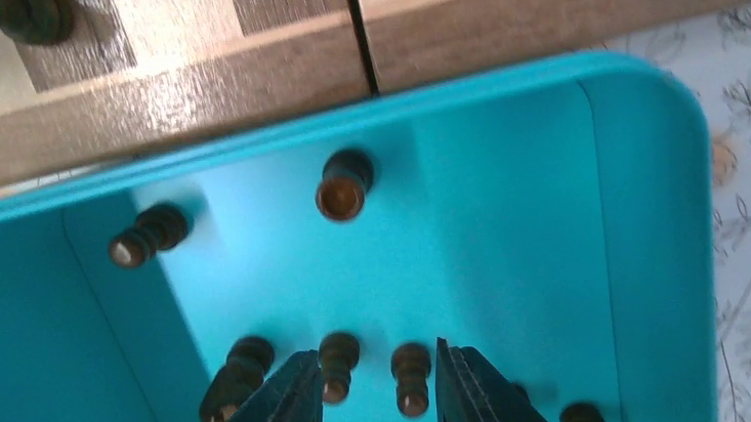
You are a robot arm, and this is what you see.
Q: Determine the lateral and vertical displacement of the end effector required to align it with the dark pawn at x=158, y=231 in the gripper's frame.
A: 7.4 cm left and 0.8 cm up
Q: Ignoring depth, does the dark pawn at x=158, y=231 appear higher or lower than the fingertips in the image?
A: higher
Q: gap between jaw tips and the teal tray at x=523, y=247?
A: 7.8 cm
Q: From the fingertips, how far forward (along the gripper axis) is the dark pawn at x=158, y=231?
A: 5.1 cm
